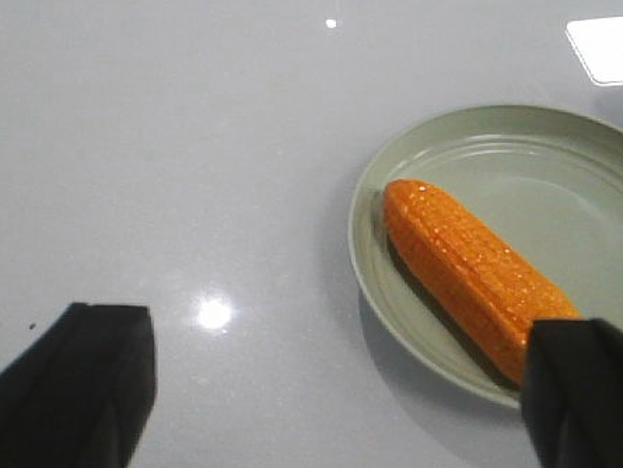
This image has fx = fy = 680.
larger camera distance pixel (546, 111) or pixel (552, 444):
pixel (546, 111)
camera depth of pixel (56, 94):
0.460m
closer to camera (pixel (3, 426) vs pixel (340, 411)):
pixel (3, 426)
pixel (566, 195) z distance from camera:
0.392m
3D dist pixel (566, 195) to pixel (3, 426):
0.361m
